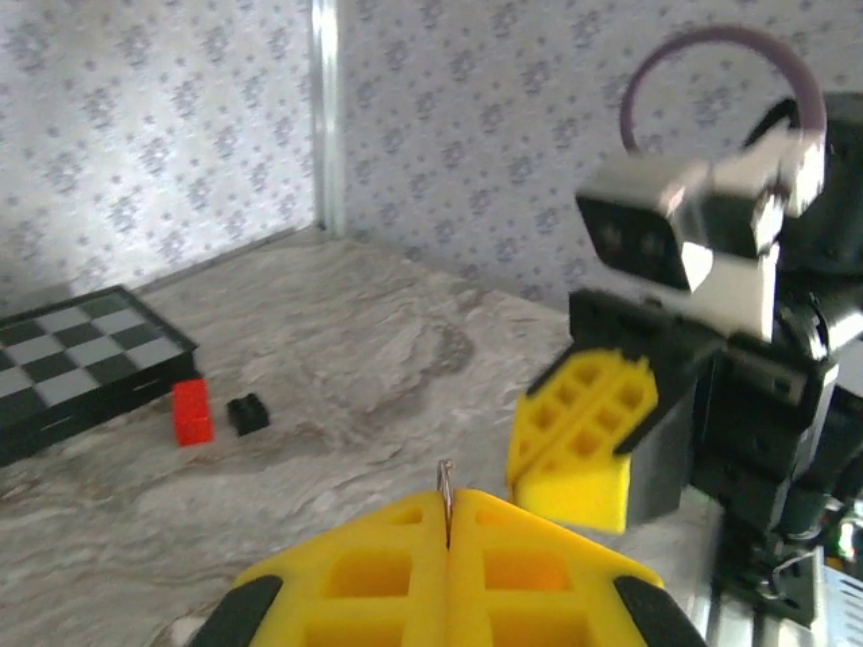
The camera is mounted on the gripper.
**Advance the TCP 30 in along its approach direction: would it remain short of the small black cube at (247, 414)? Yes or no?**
No.

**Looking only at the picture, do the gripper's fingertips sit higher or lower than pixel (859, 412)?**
Lower.

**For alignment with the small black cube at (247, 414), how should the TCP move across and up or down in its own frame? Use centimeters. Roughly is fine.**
left 19 and down 22

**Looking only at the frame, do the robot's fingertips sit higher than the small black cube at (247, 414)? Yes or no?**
No.

